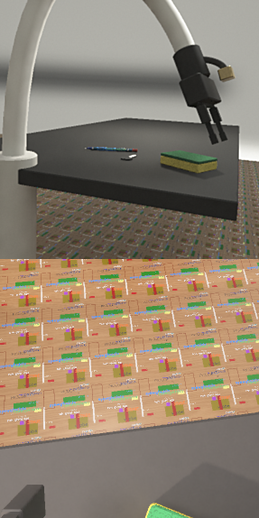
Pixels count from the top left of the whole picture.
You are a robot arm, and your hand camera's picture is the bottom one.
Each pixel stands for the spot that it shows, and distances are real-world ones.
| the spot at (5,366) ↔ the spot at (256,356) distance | 88.7 centimeters |
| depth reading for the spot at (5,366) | 108.7 centimeters |
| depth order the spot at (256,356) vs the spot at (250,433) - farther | the spot at (256,356) |
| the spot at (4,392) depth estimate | 105.8 centimeters |
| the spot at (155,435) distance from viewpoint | 18.5 centimeters |
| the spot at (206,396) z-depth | 101.9 centimeters |
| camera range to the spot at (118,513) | 17.3 centimeters |
